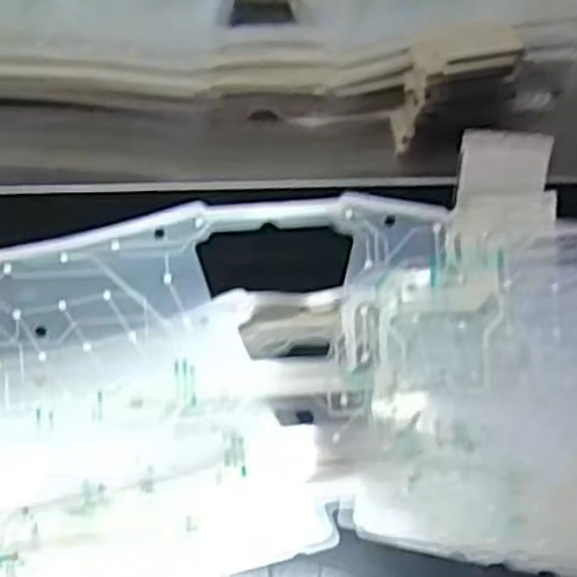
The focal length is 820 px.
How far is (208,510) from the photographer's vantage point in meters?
0.308

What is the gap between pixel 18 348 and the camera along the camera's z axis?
316 millimetres

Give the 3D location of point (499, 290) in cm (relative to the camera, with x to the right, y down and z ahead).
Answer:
(8.2, 0.3, 33.3)

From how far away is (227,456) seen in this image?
0.318 meters

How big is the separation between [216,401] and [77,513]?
0.069 metres

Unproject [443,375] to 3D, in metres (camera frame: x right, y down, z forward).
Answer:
(0.061, 0.036, 0.329)

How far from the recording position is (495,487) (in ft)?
1.047

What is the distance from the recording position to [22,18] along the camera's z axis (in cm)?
39.4

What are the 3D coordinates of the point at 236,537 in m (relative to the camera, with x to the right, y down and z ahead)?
(-0.020, 0.096, 0.304)

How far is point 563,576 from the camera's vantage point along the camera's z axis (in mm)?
307

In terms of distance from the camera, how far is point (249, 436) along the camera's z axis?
0.323m

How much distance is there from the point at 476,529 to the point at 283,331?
112 millimetres

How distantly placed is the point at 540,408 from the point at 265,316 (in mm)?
117

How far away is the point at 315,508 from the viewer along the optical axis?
312 mm

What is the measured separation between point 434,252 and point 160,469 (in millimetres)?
138

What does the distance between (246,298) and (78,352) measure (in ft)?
0.248

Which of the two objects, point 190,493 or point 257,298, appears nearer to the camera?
point 190,493

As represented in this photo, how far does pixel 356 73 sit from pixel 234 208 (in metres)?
0.102

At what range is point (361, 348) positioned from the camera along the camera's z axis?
329 millimetres
